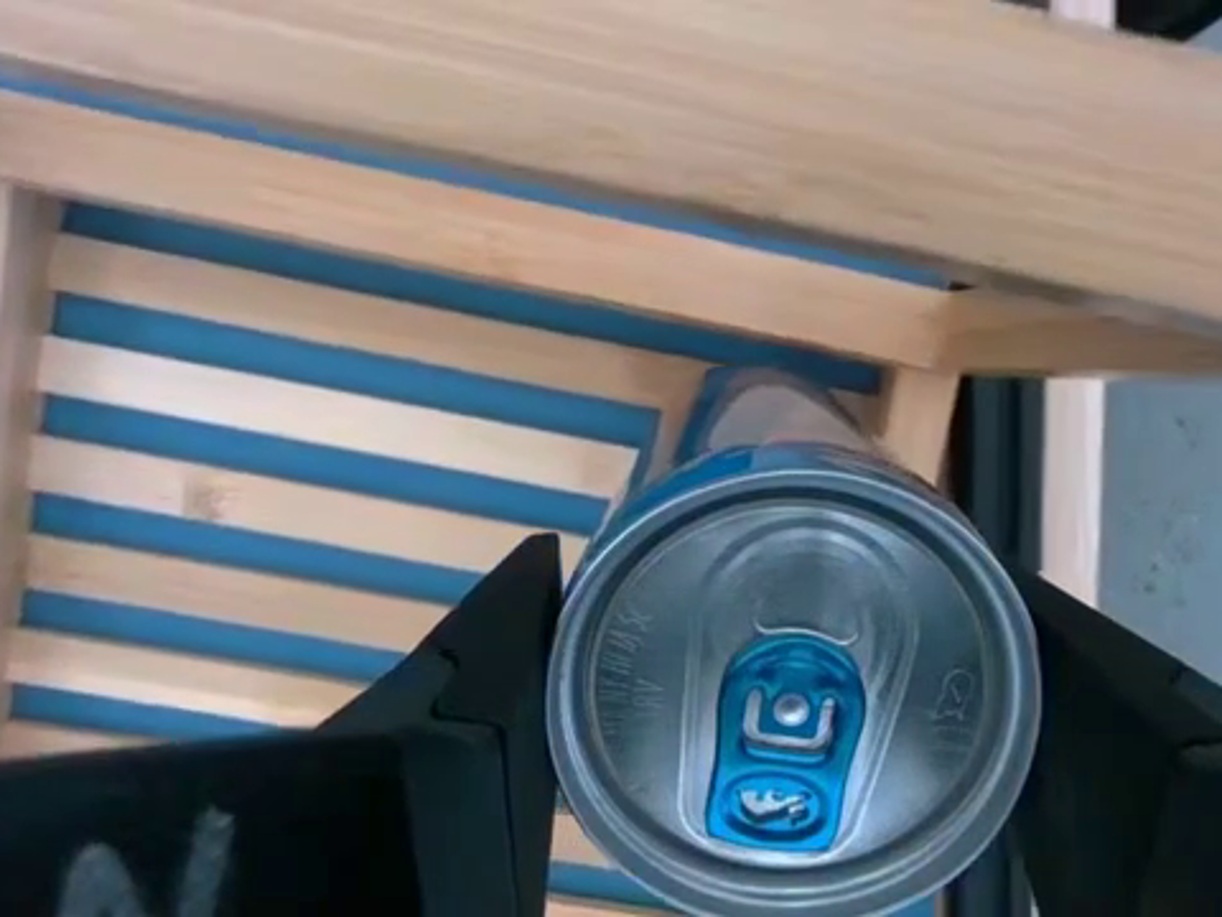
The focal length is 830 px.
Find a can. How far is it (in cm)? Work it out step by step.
Pixel: (793, 678)
Opposite edges: (594, 540), (1000, 827)
Span in pixels = √((1000 - 594)² + (827 - 540)²) = 497 px
True span ≈ 5.3 cm
Depth = focal length × true span / span in pixels = 830 × 5.3 / 497 = 8.9 cm
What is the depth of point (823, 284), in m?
0.202
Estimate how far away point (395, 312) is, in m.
0.223
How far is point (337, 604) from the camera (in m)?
0.226
